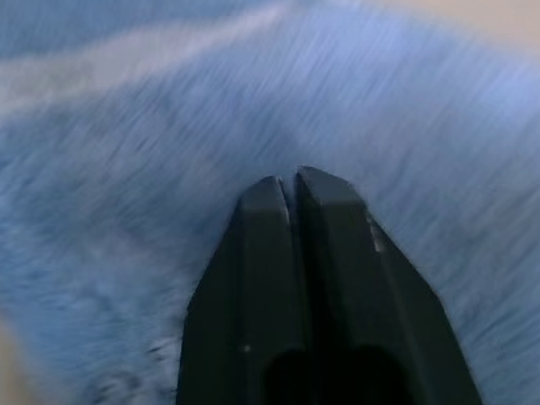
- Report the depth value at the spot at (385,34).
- Maybe 12.2 centimeters.
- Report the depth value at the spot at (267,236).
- Maybe 7.2 centimeters.
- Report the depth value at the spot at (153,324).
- Maybe 8.3 centimeters.
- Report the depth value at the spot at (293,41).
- Maybe 12.0 centimeters.
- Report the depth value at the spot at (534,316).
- Maybe 9.0 centimeters.
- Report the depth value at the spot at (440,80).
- Maybe 11.5 centimeters.
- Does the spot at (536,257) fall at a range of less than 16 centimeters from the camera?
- yes
